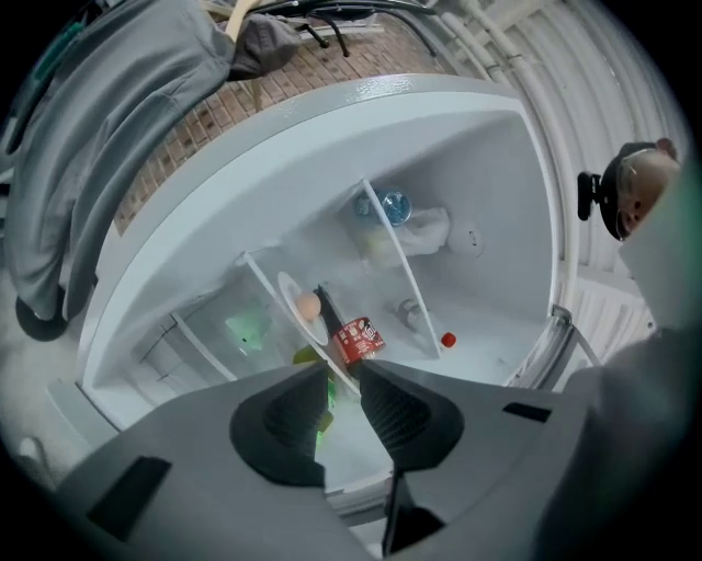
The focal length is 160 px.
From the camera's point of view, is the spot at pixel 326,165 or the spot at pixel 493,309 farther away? The spot at pixel 493,309.
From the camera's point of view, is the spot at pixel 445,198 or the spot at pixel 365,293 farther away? The spot at pixel 365,293.
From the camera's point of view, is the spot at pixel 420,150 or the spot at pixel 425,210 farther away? The spot at pixel 425,210.
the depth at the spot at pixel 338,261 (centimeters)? Approx. 51 cm.
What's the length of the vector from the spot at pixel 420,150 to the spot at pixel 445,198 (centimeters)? Approx. 18 cm.
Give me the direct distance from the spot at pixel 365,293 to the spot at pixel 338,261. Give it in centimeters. Approx. 15 cm.
